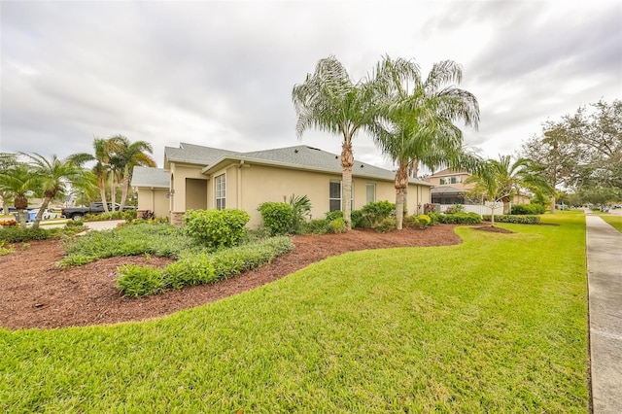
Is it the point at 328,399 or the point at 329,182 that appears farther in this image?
the point at 329,182

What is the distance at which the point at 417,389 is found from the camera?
1923 mm

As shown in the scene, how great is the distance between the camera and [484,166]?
10461 mm

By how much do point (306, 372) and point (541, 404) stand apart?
186 cm

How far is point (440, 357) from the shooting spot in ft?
7.48

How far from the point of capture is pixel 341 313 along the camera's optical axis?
3.09 m

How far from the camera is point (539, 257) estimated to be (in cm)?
603

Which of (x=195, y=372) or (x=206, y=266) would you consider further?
(x=206, y=266)

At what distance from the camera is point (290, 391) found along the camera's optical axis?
1.90 m

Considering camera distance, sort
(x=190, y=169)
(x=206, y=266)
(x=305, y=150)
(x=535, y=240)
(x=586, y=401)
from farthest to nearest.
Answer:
(x=305, y=150)
(x=190, y=169)
(x=535, y=240)
(x=206, y=266)
(x=586, y=401)

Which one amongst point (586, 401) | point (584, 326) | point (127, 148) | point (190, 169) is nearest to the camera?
point (586, 401)

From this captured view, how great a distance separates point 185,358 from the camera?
2.24 m

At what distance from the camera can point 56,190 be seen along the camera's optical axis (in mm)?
8898

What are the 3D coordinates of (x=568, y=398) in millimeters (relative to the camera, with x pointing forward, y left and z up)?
(1825, -2050, -1531)

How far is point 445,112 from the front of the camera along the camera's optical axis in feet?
33.8

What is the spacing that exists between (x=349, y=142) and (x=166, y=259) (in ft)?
24.9

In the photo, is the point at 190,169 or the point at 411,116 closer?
the point at 411,116

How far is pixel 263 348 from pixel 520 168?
2155cm

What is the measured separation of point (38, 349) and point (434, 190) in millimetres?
32879

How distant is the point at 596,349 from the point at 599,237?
11.1 metres

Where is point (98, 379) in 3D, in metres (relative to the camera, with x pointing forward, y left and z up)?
(1.97, 1.83, -1.49)

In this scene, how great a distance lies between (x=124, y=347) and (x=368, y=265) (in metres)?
4.18

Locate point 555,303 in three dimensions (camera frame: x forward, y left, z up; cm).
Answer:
(340, -363, -144)
